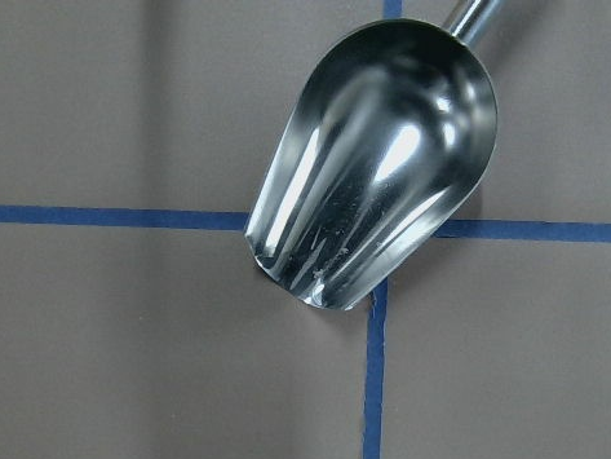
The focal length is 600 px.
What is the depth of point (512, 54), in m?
0.318
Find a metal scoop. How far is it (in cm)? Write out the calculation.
Position in the image: (376, 170)
Edges: (297, 103), (477, 186)
Size in the image = √((477 - 297)² + (186 - 103)²) = 198 px
True size ≈ 9.7 cm
Depth = focal length · true size / size in the image = 600 · 9.7 / 198 = 29.4 cm
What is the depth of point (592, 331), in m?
0.319
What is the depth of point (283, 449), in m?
0.334
